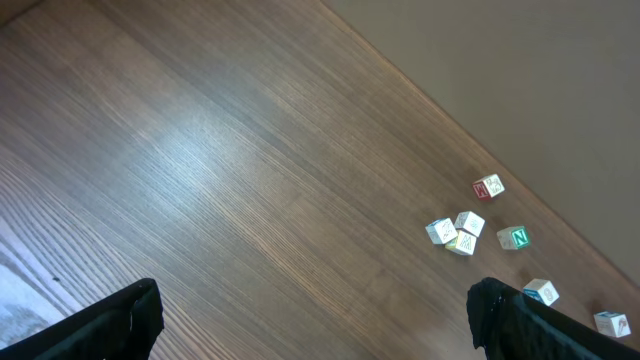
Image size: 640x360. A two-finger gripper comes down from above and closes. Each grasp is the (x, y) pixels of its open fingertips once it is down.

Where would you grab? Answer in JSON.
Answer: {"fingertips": [[506, 223], [514, 251]]}

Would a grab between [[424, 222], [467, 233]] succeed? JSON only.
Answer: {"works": false, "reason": "finger_hits_object"}

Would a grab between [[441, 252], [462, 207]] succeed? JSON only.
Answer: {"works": true}

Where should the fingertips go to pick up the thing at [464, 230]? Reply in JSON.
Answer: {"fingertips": [[447, 214], [457, 261]]}

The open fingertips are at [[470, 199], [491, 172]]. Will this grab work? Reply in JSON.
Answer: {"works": true}

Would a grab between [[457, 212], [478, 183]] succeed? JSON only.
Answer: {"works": false, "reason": "finger_hits_object"}

